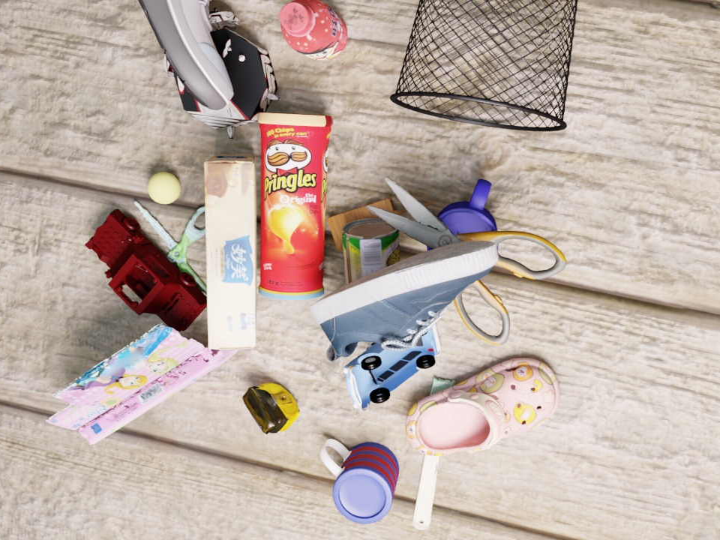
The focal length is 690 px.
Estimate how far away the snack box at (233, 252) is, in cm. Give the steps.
Edge pixels: (230, 156), (233, 349)
Real size parallel to the image plane ≈ 22.5 cm
Apparent size = √((233 − 230)² + (349 − 156)²) = 193 px
Distance from the camera = focal length × real size / apparent size = 690 × 22.5 / 193 = 80.4 cm
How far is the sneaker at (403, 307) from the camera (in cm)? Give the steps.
Edge pixels: (321, 329), (497, 253)
Real size parallel to the image plane ≈ 20.3 cm
Apparent size = √((497 − 321)² + (329 − 253)²) = 192 px
Distance from the camera = focal length × real size / apparent size = 690 × 20.3 / 192 = 73.0 cm
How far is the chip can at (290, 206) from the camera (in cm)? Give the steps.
Edge pixels: (295, 113), (287, 299)
Real size parallel to the image plane ≈ 22.2 cm
Apparent size = √((295 − 287)² + (299 − 113)²) = 186 px
Distance from the camera = focal length × real size / apparent size = 690 × 22.2 / 186 = 82.4 cm
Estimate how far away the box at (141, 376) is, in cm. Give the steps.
Edge pixels: (48, 422), (235, 351)
Real size parallel to the image plane ≈ 25.2 cm
Apparent size = √((235 − 48)² + (422 − 351)²) = 200 px
Distance from the camera = focal length × real size / apparent size = 690 × 25.2 / 200 = 86.9 cm
